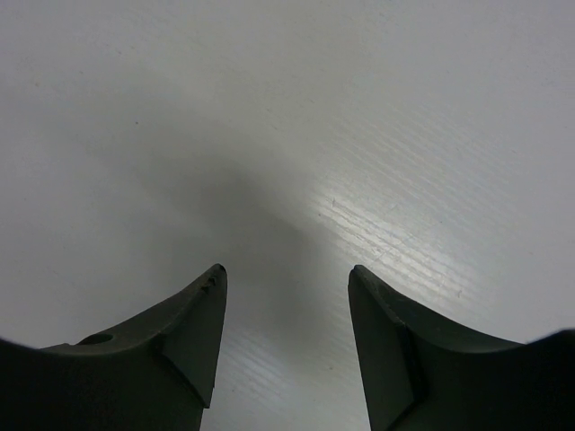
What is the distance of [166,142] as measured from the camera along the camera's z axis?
197 millimetres

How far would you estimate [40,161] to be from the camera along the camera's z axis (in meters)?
0.197

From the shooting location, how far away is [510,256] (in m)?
0.199

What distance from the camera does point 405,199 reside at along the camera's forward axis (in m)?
0.198

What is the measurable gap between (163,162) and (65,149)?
56 millimetres

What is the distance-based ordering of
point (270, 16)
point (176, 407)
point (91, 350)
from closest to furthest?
1. point (91, 350)
2. point (176, 407)
3. point (270, 16)

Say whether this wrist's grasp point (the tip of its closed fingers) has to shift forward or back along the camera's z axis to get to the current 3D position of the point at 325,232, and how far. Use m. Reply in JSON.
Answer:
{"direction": "forward", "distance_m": 0.050}

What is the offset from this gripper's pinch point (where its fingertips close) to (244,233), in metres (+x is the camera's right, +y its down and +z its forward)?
(-0.024, -0.014, 0.049)

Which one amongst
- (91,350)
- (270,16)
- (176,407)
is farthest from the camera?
(270,16)

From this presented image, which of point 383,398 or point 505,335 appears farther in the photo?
point 505,335

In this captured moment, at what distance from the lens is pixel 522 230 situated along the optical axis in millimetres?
198

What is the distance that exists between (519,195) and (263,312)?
0.523 ft

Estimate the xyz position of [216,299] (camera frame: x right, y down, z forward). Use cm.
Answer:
(-2.7, 2.9, 12.4)

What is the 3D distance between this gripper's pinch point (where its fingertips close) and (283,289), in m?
0.053

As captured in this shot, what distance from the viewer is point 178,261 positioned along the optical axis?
19.8cm

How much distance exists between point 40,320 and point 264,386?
0.437 ft

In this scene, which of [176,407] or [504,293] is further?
[504,293]

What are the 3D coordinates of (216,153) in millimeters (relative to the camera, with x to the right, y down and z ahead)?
(-42, -36, 197)

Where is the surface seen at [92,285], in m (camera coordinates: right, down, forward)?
(-0.113, 0.039, 0.199)

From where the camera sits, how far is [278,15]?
0.195 metres

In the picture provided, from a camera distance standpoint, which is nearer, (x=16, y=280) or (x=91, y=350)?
(x=91, y=350)

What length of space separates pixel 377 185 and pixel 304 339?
9.7 centimetres

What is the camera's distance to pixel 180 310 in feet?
0.310

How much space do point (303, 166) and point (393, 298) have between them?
0.363 ft

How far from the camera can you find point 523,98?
196mm

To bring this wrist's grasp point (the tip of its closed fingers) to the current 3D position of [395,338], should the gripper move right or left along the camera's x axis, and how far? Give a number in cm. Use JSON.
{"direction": "right", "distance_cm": 2.6}

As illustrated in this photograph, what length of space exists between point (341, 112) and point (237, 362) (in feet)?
0.500
